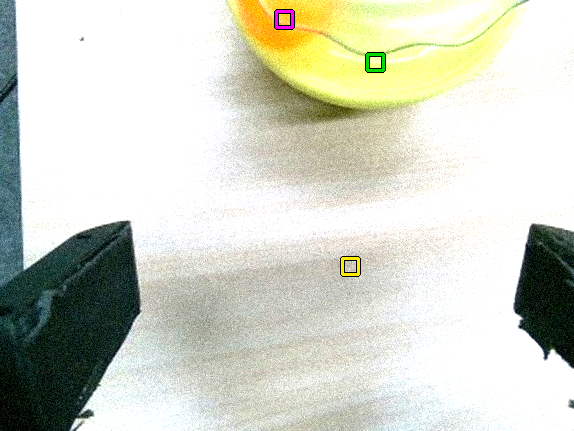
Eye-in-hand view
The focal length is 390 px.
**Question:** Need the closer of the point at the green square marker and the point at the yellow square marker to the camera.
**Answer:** point at the green square marker

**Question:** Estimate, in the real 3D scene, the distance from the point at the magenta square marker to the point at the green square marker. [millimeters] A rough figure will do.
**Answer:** 25

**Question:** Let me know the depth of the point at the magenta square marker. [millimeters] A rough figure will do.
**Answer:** 95

